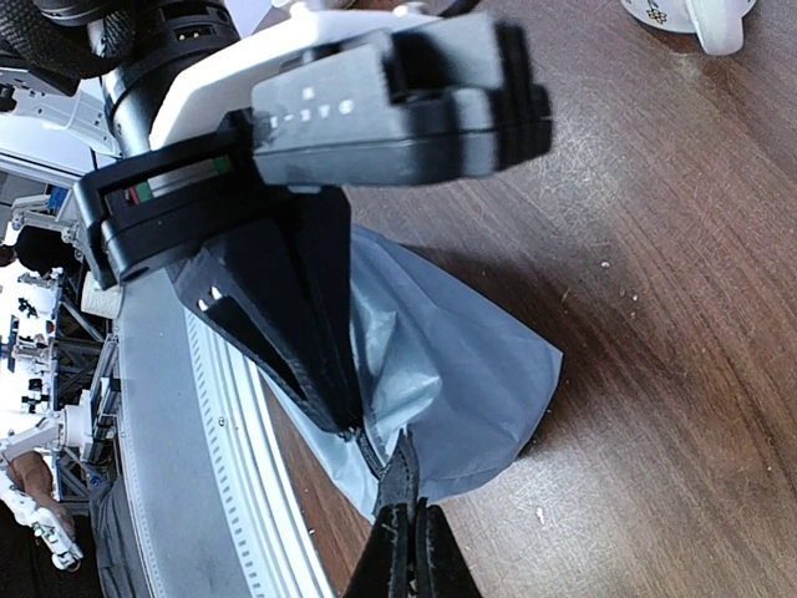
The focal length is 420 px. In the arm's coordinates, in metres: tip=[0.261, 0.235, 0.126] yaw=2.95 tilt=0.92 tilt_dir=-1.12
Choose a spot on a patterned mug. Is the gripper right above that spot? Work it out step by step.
Patterned mug: pixel (691, 15)
Spot straight below the gripper: (564, 463)
Offset right in the image ≈ 0.103 m
Offset up in the image ≈ 0.161 m
Image right, in the arm's axes = (cos(yaw), sin(yaw)) = (cos(2.95), sin(2.95)) = (-0.982, 0.190)
Image up, in the arm's axes = (-sin(yaw), cos(yaw)) = (-0.190, -0.982)
Move = offset right × image right + offset up × image up = 0.103 × (-0.982, 0.190) + 0.161 × (-0.190, -0.982) = (-0.132, -0.139) m
New position = tip + move = (0.261, 0.235) + (-0.132, -0.139) = (0.129, 0.096) m
Length of the move = √((-0.132)² + (-0.139)²) = 0.192 m
Lined up (within 0.02 m)? 0.192 ≥ 0.02, so no
